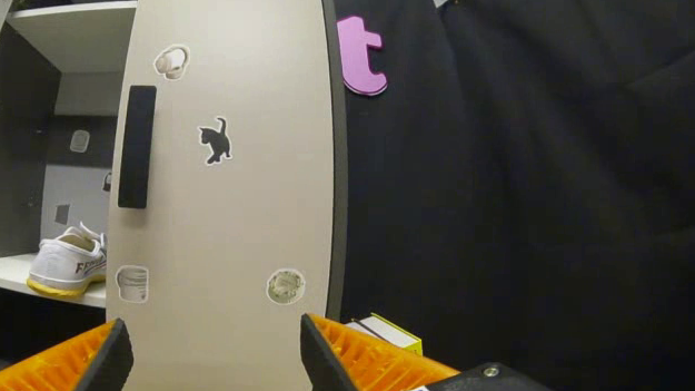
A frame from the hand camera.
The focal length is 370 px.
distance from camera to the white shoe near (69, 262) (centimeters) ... 29.7
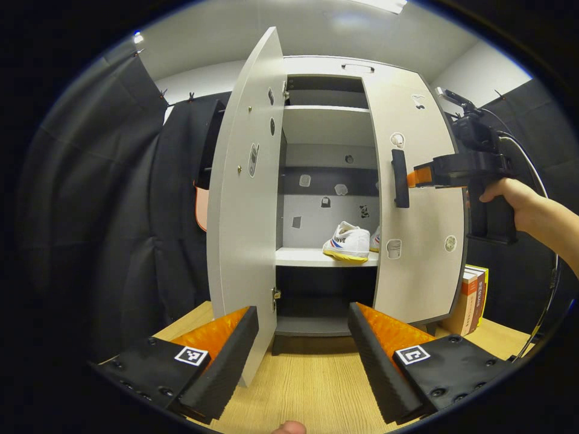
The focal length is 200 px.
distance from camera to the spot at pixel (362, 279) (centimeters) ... 62.4
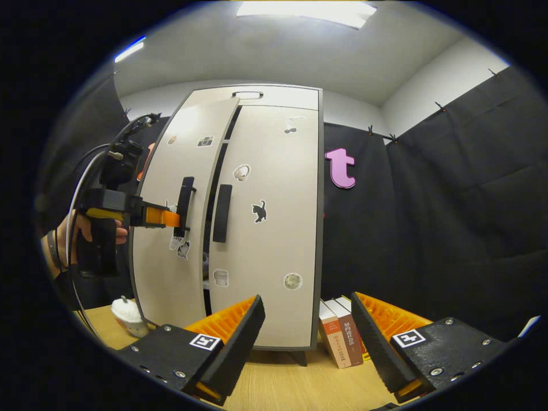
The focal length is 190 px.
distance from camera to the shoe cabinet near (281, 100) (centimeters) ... 52.5
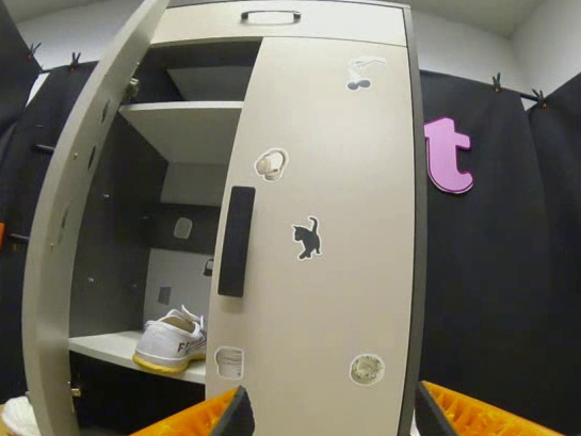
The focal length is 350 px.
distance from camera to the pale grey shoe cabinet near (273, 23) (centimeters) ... 53.6
